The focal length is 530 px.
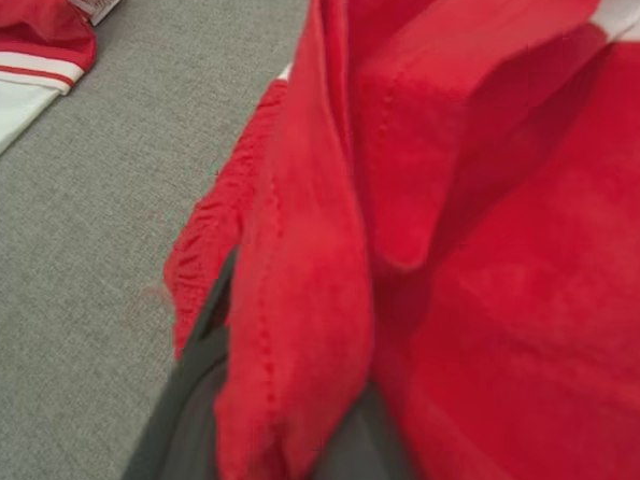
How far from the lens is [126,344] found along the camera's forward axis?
0.168 metres

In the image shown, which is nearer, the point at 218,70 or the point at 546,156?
the point at 546,156

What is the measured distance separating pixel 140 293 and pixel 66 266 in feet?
0.135

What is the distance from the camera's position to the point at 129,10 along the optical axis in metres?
0.262

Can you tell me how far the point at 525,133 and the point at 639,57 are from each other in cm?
3.8

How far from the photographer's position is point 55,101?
24.6 centimetres

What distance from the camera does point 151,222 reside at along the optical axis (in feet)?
0.615

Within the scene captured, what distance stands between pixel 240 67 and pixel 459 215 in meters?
0.116

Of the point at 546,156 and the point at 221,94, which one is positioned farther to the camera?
the point at 221,94

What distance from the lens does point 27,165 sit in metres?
0.230

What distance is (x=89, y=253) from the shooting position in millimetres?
192

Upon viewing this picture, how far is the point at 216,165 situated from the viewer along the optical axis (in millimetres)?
189

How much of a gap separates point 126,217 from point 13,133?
0.101 m

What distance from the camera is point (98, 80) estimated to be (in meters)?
0.242

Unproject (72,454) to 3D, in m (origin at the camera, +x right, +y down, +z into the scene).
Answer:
(-0.077, 0.068, 0.160)

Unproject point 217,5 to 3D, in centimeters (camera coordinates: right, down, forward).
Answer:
(-4.7, -10.9, 23.7)

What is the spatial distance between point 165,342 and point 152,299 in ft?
0.055

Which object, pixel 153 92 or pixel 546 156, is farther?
pixel 153 92

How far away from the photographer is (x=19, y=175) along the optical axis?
22.9 centimetres

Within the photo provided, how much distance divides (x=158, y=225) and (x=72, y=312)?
0.044 m

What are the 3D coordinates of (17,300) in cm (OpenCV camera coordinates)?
(-11.8, 2.4, 19.5)
